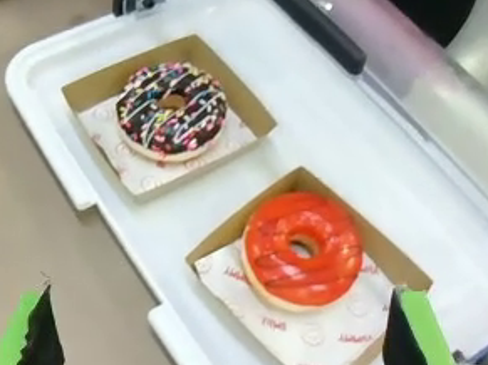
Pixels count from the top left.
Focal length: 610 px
1. need width of the chocolate donut at column 171, row 106
Answer in millimetres.
90 mm
2. From where the camera stands, is the red donut at column 306, row 223 or the cardboard box at column 101, row 86 closer?
The red donut
3. What gripper opening do I need for the red donut at column 306, row 223 (millimetres)?
89 mm
4. Estimate the distance that separates the red donut at column 306, row 223 and the chocolate donut at column 171, row 106. Answer in millimetres.
153 mm
